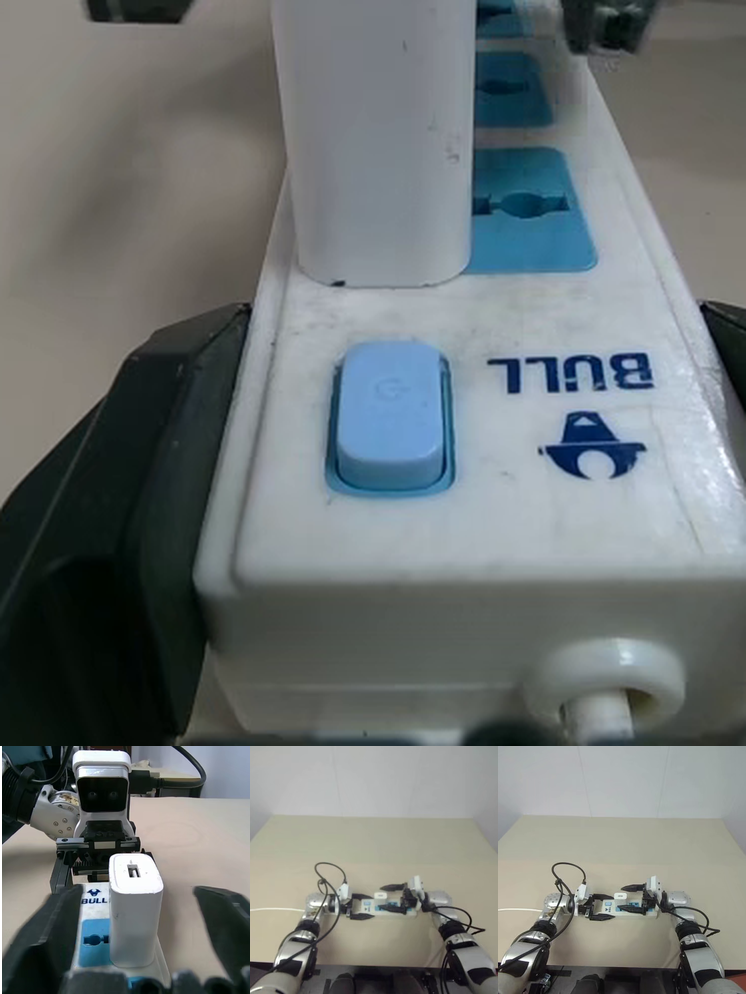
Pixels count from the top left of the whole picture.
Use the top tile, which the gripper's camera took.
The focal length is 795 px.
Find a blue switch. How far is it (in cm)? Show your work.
Location: (390, 417)
Edges: (331, 416), (446, 416)
Apparent size = 446 - 331 = 115 px
Physical size ~ 1.1 cm
Depth = focal length * physical size / apparent size = 795 * 1.1 / 115 = 7.6 cm
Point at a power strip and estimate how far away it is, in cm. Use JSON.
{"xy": [556, 383], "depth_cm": 8.4}
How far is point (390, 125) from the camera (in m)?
0.085
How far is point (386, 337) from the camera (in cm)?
9.0
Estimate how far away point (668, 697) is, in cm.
7.4
